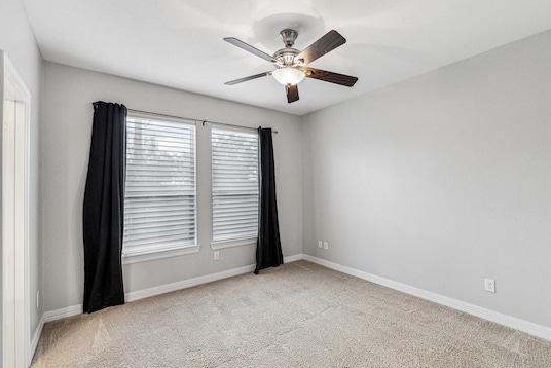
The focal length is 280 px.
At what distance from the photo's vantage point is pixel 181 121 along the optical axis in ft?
12.3

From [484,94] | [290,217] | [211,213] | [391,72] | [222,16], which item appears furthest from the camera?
[290,217]

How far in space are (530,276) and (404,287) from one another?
131 centimetres

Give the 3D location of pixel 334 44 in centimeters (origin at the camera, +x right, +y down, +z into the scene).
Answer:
(42, -97, 192)

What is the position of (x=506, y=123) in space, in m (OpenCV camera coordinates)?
(2.20, -0.57, 2.52)

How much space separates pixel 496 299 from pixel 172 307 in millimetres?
3364

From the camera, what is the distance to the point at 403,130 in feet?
11.2

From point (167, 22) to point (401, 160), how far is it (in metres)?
2.91

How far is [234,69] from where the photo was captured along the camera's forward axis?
310 centimetres

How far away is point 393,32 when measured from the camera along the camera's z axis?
7.73 ft

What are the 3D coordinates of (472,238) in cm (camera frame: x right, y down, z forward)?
(206, 58, 276)

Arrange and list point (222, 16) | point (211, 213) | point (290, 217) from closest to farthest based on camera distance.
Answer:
point (222, 16)
point (211, 213)
point (290, 217)

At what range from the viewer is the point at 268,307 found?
3.06 meters

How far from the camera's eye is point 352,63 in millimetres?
2932

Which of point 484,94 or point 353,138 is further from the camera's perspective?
point 353,138

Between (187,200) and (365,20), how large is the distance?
2.95m

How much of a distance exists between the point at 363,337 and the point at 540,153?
2260 millimetres

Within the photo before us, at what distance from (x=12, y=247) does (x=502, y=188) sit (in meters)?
4.13

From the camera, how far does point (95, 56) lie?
2.87m

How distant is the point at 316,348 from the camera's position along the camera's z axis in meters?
2.27

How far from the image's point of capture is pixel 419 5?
2003 millimetres

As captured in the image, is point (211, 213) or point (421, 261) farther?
point (211, 213)
